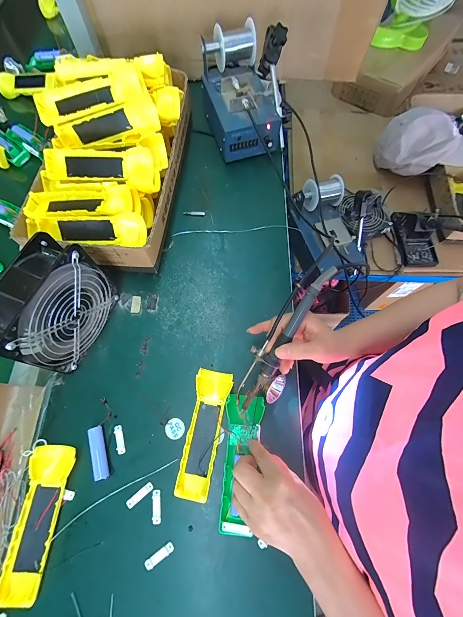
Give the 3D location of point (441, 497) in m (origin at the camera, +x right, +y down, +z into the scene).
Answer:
(0.147, 0.134, 0.186)

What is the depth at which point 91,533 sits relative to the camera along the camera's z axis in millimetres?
320

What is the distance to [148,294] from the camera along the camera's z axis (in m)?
0.451

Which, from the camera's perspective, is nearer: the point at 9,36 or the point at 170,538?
the point at 170,538

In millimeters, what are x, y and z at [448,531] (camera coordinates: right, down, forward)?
(144, 149, 175)

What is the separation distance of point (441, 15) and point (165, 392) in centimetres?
142.3

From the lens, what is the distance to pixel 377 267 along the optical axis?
0.688 meters

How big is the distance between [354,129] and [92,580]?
1.221 meters

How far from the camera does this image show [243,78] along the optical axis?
0.556 metres

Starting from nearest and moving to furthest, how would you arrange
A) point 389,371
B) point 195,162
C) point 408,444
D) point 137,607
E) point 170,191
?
1. point 408,444
2. point 389,371
3. point 137,607
4. point 170,191
5. point 195,162

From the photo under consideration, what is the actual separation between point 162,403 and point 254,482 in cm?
17.6

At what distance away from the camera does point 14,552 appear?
30.3cm

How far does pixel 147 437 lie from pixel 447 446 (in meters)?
0.339

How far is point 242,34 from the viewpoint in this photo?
54.6cm

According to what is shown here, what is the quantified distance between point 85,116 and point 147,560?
2.113 ft

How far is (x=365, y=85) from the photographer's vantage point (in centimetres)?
89.3

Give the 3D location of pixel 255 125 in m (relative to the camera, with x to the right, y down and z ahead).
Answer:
(0.042, -0.338, 0.512)

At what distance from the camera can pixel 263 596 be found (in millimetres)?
303

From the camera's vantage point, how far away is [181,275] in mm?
470

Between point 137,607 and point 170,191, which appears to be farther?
point 170,191

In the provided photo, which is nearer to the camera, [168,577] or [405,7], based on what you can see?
[168,577]

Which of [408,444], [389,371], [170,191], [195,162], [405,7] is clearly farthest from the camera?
[405,7]

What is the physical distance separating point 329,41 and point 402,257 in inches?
20.12
